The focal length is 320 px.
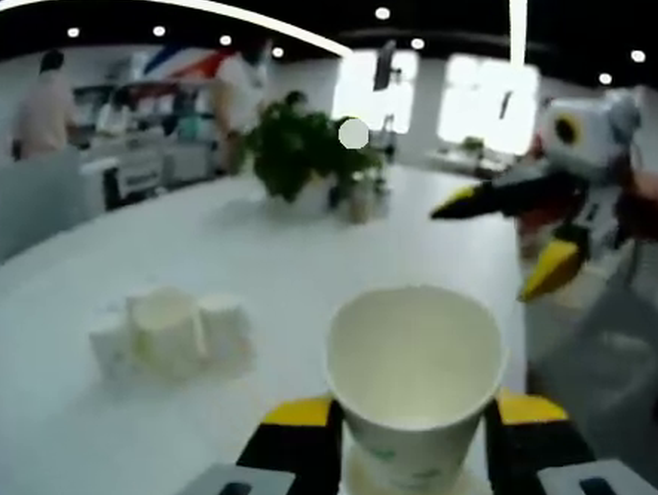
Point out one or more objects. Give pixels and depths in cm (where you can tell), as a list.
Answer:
- potted plant (302, 162): 74.9 cm
- white table (46, 416)
- paper cup (413, 379)

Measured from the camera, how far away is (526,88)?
4016 mm

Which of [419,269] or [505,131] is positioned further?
[505,131]

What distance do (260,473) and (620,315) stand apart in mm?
350

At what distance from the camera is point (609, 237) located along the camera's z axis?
15.5 cm

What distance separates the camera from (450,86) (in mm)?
4653

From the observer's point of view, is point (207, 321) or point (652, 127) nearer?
point (207, 321)

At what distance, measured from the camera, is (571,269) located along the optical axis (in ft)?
0.54

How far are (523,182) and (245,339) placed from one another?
0.33m

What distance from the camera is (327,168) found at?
31.19 inches

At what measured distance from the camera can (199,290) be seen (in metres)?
0.49

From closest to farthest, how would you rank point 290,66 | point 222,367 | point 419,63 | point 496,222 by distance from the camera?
point 222,367, point 496,222, point 419,63, point 290,66

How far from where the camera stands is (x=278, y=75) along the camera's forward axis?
6029 mm

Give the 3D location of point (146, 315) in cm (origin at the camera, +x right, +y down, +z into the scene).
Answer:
(-19.5, 6.5, 28.6)

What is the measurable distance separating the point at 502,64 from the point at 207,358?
18.867 feet

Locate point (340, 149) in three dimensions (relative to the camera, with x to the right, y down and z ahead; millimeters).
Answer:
(23, -243, 765)

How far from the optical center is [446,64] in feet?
15.04

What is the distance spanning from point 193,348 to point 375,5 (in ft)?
16.17
